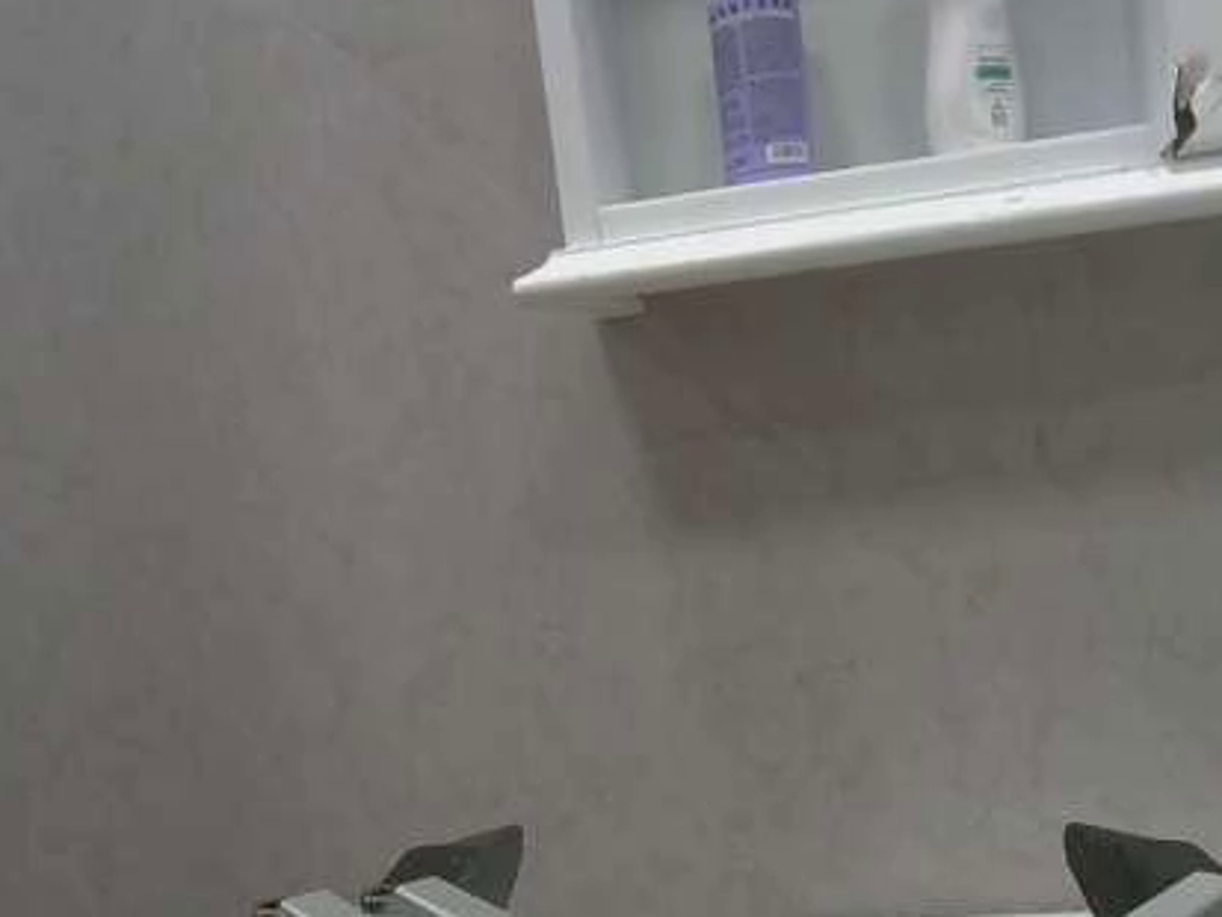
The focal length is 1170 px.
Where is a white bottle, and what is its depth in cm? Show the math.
Pixel: (971, 7)
Endpoints: (926, 5), (1006, 2)
Size in pixels = √((1006 − 926)² + (5 − 2)²) = 80 px
True size ≈ 3.8 cm
Depth = focal length × true size / size in pixels = 1170 × 3.8 / 80 = 55.6 cm
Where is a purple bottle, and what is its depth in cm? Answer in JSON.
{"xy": [758, 57], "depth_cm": 56.1}
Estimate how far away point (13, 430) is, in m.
0.703
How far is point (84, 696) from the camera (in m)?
0.734
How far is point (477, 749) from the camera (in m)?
0.697
